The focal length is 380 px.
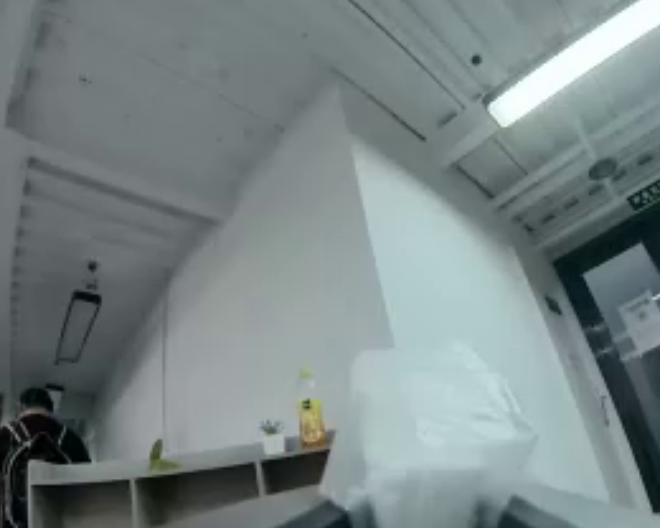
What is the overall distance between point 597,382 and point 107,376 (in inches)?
195.52

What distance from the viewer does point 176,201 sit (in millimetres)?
2078

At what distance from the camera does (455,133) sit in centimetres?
199.8

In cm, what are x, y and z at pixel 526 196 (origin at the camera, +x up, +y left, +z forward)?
(51.1, -139.8, 249.9)

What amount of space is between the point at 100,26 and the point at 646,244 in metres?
3.95

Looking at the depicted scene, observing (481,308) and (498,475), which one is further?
(481,308)

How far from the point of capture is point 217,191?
2220mm

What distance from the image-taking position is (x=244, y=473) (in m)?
0.92

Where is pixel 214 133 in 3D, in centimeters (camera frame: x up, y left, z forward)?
(68.4, 61.6, 199.6)

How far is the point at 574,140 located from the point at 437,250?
61.80 inches

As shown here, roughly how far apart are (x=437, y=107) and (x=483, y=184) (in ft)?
2.57

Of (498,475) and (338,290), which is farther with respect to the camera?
(338,290)

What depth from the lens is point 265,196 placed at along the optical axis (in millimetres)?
1943

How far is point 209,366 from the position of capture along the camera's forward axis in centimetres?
195.1

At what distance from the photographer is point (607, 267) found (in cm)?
281.8

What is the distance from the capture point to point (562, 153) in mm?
2166

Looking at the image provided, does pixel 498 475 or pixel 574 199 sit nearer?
pixel 498 475

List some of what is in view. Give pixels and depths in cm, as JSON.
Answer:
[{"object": "pack", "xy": [427, 488], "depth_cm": 7.9}]
